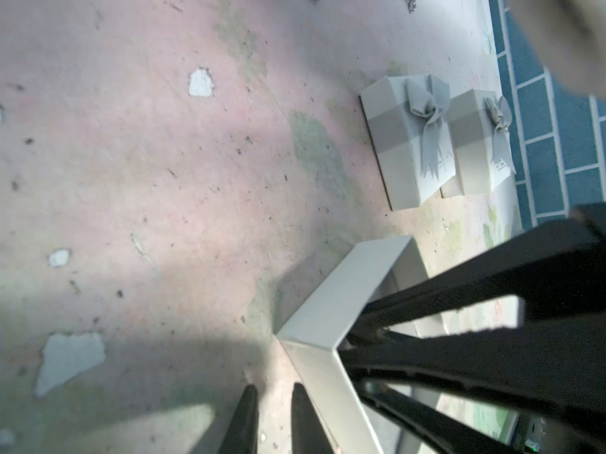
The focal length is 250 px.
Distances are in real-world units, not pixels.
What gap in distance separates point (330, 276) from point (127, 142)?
9.6cm

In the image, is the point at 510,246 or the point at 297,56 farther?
the point at 297,56

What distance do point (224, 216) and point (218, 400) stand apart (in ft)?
0.20

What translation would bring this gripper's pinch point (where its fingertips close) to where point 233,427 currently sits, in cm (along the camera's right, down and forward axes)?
(-0.9, -0.3, -2.4)

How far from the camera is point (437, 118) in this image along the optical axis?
0.597ft

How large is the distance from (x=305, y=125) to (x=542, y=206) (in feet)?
1.82

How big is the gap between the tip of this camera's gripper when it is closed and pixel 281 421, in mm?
18

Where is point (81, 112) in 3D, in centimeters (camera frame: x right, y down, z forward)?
(-6.3, -3.0, 6.7)

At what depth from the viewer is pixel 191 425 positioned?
0.245 ft

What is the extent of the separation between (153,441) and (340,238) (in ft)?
0.36

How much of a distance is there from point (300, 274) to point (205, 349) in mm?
50

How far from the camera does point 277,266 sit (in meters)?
0.11

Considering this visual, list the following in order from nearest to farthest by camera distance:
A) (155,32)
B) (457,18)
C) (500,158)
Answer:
(155,32)
(500,158)
(457,18)

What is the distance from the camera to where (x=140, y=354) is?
68mm

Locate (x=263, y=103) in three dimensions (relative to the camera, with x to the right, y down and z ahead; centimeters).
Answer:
(-1.8, -5.0, 11.3)

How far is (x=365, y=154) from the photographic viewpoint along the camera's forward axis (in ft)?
0.55

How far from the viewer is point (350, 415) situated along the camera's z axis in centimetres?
9.4

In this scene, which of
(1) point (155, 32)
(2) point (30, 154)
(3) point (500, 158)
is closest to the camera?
(2) point (30, 154)

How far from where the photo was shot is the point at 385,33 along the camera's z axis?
7.97 inches

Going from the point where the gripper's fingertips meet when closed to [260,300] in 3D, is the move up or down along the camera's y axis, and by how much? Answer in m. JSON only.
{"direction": "up", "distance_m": 0.029}

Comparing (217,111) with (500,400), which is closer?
(500,400)

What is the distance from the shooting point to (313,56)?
5.54 inches

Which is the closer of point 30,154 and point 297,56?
point 30,154

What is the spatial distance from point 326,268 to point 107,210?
3.68 inches

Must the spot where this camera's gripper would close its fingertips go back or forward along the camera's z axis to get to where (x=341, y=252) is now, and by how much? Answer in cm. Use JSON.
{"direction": "forward", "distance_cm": 4.6}

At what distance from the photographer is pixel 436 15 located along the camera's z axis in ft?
0.93

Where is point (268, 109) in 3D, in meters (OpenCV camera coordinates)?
(-0.016, -0.048, 0.115)
